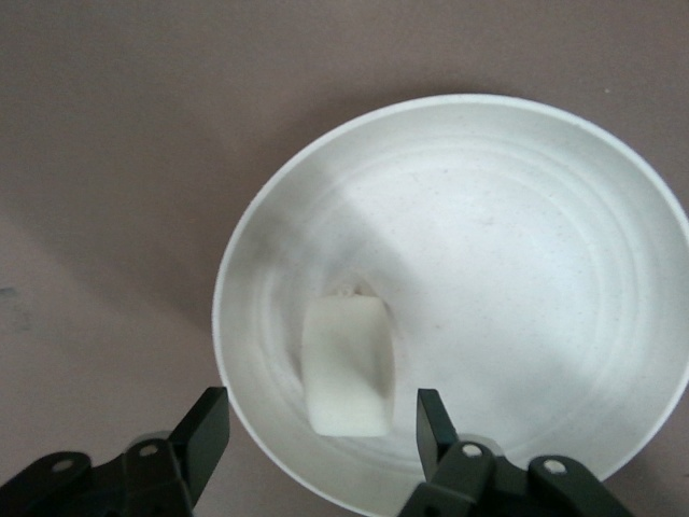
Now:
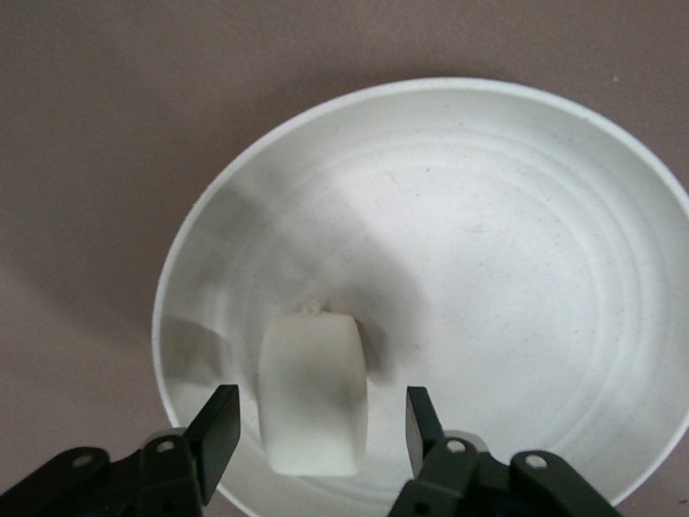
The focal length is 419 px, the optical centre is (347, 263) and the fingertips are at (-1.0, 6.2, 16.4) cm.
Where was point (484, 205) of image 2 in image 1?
[495, 200]
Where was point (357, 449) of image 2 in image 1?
[387, 412]
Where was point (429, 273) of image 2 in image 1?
[447, 260]
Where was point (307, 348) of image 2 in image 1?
[343, 323]
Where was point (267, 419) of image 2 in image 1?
[309, 383]
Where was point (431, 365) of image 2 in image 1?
[450, 343]
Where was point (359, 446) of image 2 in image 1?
[388, 410]
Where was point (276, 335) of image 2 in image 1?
[315, 314]
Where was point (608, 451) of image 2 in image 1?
[611, 421]
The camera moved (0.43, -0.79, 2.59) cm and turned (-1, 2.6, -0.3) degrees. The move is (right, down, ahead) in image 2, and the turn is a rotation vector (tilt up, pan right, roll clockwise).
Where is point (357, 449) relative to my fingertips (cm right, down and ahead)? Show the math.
Same point in image 1: (387, 412)
Lens distortion: small
With the camera's turn undone = (387, 412) rotated by (1, -2.6, 0.3) degrees = (367, 404)
Shift in y = 404 - 449 = -45 px
Pixels from centre = 404 - 263 = 141 px
Depth = (focal length * move down - pixels from centre * move ahead) / shift = (419 * (-0.79) - 141 * 2.59) / (-45) = (-331.01 - 365.19) / (-45) = -696.2 / (-45) = 15.5 cm
Right of the camera = (x - centre x) * depth / focal length = (357 - 347) * 15.5 / 419 = 0.4 cm
Down from the camera = (y - centre y) * depth / focal length = (449 - 263) * 15.5 / 419 = 6.9 cm
Offset = (right, down, depth) - fingertips = (0.4, 6.9, 15.5) - (-1.0, 6.2, 16.4) = (1.4, 0.7, -0.9) cm
If I closed now, would that point be between the fingertips? yes
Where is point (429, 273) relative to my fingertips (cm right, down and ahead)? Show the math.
Same point in image 1: (447, 260)
Lens distortion: small
With the camera's turn undone = (447, 260) rotated by (1, -2.6, 0.3) degrees = (427, 253)
Shift in y = 253 - 273 = -20 px
Pixels from centre = 253 - 263 = -10 px
Depth = (focal length * move down - pixels from centre * move ahead) / shift = (419 * (-0.79) - (-10) * 2.59) / (-20) = (-331.01 - (-25.9)) / (-20) = -305.11 / (-20) = 15.3 cm
Right of the camera = (x - centre x) * depth / focal length = (429 - 347) * 15.3 / 419 = 3.0 cm
Down from the camera = (y - centre y) * depth / focal length = (273 - 263) * 15.3 / 419 = 0.4 cm
Offset = (right, down, depth) - fingertips = (3.0, 0.4, 15.3) - (-1.0, 6.2, 16.4) = (4.0, -5.8, -1.1) cm
If I closed now, would that point be between the fingertips? no
